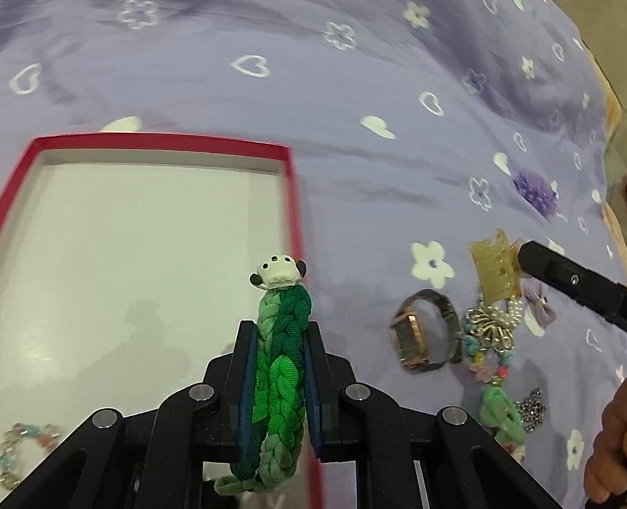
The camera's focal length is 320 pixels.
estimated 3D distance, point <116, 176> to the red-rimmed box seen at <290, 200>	13.6 cm.
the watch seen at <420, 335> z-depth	19.6 cm.
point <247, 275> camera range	20.1 cm.
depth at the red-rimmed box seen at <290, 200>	21.3 cm.
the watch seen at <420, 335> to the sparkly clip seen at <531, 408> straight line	15.5 cm.
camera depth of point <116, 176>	20.5 cm.
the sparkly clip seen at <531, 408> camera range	21.3 cm.
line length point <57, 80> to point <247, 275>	26.6 cm.
